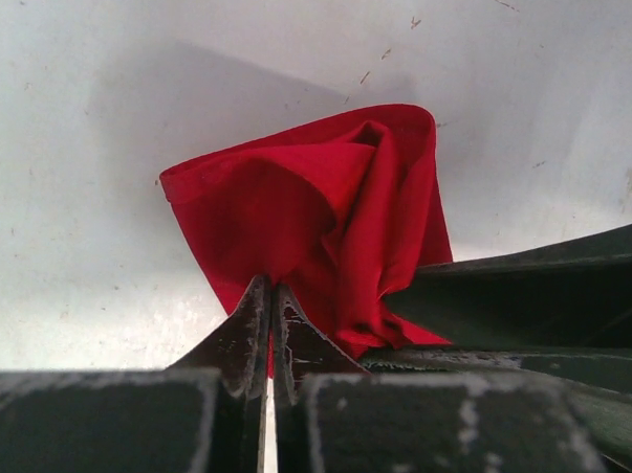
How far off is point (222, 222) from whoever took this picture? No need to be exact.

142 mm

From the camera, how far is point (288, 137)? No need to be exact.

152 mm

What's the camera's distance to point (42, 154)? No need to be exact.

124 mm

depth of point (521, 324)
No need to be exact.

142 mm

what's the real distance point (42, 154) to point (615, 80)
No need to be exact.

232 mm

